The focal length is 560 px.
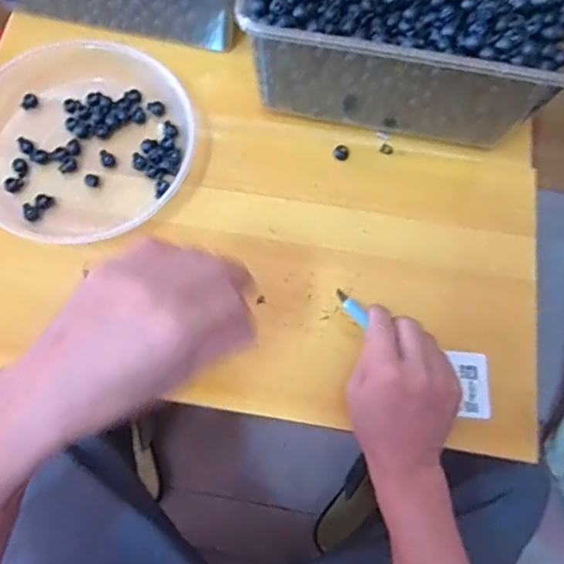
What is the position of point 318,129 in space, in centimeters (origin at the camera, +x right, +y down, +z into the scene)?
(3.6, -16.3, 60.3)

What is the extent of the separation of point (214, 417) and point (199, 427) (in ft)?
0.104

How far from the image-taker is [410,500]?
0.457 metres

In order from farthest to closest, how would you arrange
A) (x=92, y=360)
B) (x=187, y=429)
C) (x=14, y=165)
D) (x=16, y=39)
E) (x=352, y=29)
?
1. (x=187, y=429)
2. (x=16, y=39)
3. (x=14, y=165)
4. (x=352, y=29)
5. (x=92, y=360)

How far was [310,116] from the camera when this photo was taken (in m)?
0.603

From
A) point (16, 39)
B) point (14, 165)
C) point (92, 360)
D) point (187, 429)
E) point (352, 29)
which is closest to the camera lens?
point (92, 360)

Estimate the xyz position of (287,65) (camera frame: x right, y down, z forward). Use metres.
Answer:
(0.003, -0.202, 0.523)

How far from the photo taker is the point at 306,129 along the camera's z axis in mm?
602

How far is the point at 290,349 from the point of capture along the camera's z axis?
0.543 meters

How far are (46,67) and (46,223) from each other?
172 mm

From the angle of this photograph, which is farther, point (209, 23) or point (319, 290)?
point (209, 23)

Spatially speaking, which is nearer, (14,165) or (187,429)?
(14,165)

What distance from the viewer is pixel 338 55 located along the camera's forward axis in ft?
1.639

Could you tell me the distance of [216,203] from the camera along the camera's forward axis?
1.910ft

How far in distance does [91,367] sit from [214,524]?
0.750 meters

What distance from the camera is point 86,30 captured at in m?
0.632

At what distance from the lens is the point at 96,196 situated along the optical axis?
1.845ft

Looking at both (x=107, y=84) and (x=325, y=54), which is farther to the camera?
(x=107, y=84)

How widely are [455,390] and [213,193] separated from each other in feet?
0.998

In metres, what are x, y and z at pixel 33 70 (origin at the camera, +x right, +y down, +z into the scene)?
(-0.265, -0.224, 0.578)

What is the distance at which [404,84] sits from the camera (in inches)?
20.43

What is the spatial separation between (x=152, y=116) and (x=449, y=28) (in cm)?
30.4

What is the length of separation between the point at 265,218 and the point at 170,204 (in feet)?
0.323
